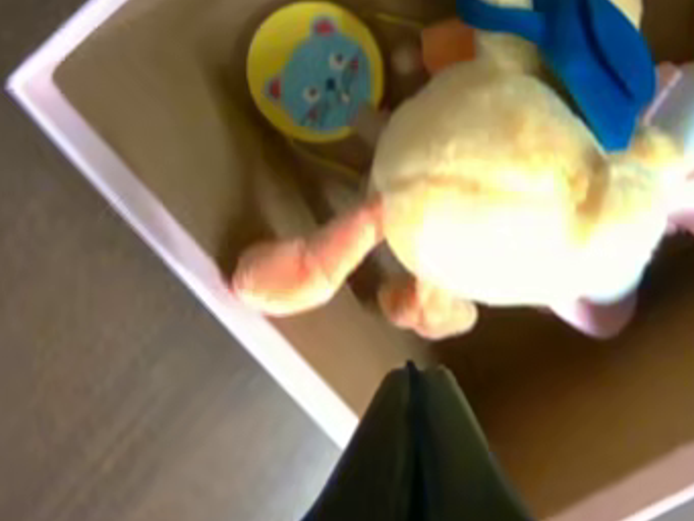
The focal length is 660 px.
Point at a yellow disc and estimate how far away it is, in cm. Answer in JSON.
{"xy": [312, 55], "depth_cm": 23.2}
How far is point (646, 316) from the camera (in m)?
0.249
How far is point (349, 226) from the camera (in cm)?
16.1
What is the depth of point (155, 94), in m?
0.192
